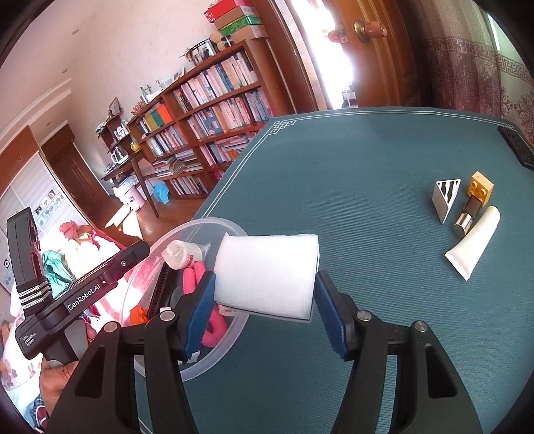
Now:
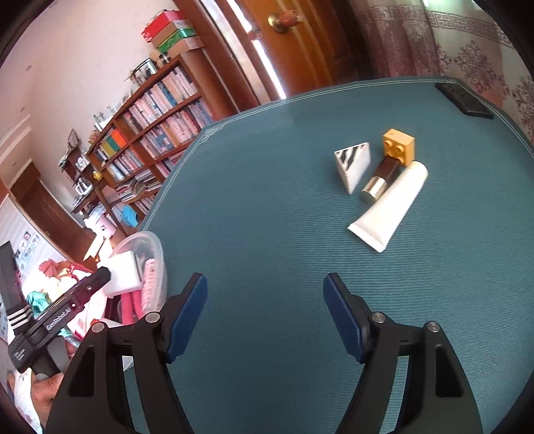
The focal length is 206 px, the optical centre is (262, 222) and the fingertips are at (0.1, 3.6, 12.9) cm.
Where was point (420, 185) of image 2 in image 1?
[495, 227]
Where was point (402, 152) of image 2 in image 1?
[484, 195]
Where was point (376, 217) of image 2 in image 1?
[466, 250]
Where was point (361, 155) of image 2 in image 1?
[456, 190]
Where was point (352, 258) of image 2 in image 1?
[444, 283]
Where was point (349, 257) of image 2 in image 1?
[442, 282]
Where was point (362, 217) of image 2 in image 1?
[455, 248]
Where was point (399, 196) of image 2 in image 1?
[483, 234]
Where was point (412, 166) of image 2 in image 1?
[491, 210]
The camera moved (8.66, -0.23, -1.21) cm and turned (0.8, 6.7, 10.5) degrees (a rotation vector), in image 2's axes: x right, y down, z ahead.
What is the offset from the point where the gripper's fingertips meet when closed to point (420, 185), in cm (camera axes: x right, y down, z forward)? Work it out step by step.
Same point in image 1: (495, 227)
Lens distortion: too large to triangulate
Depth ≈ 15.0 cm
Right of the camera ≈ 15.1 cm
Down from the camera ≈ -3.6 cm
From the fingertips = (right, down, depth) − fingertips = (15.1, -3.6, 15.0) − (0.1, 3.6, 12.9) = (15.0, -7.2, 2.1) cm
Between the fingers? no
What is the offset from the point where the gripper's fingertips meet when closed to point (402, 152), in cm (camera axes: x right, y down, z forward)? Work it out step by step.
Same point in image 1: (484, 195)
Lens distortion: too large to triangulate
Depth ≈ 17.1 cm
Right of the camera ≈ 14.9 cm
Down from the camera ≈ -7.4 cm
From the fingertips = (right, down, depth) − fingertips = (14.9, -7.4, 17.1) − (0.1, 3.6, 12.9) = (14.8, -11.0, 4.2) cm
Between the fingers? no
